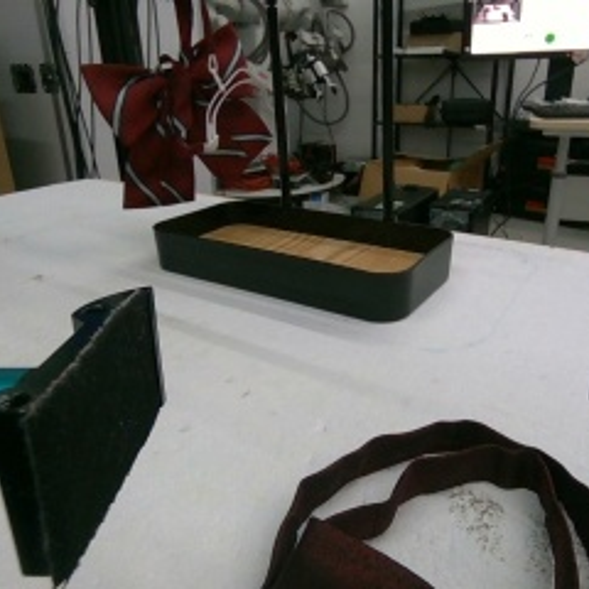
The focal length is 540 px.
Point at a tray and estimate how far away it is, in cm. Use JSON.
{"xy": [300, 239], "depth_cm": 41.1}
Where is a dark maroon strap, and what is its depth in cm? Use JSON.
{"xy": [479, 455], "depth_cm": 18.2}
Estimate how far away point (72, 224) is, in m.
0.510
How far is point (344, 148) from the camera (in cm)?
340.7
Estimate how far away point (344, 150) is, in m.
3.411
